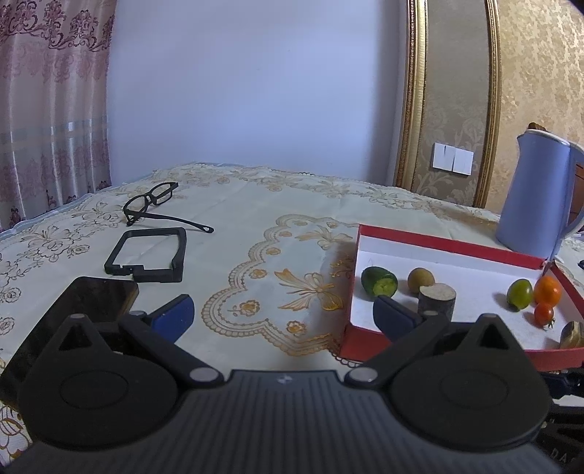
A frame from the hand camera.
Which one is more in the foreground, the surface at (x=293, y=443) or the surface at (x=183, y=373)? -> The surface at (x=293, y=443).
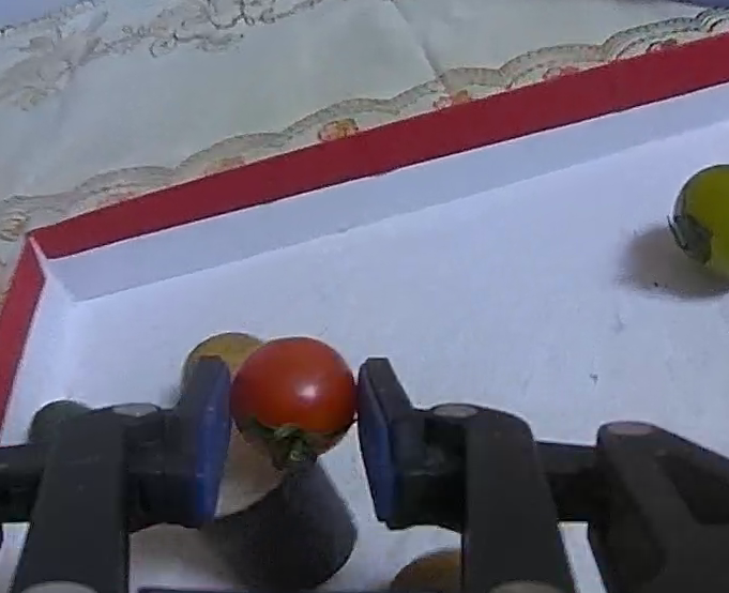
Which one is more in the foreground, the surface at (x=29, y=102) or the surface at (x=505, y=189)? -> The surface at (x=505, y=189).
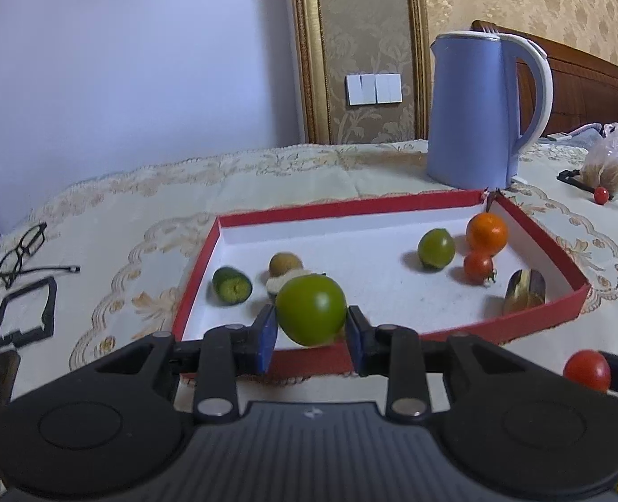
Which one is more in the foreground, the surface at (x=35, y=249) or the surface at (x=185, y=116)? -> The surface at (x=35, y=249).
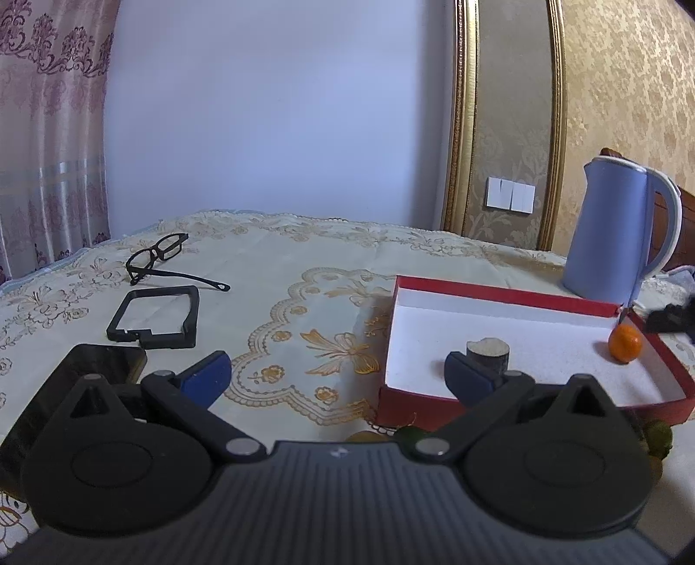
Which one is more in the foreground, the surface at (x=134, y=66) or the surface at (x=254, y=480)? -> The surface at (x=254, y=480).
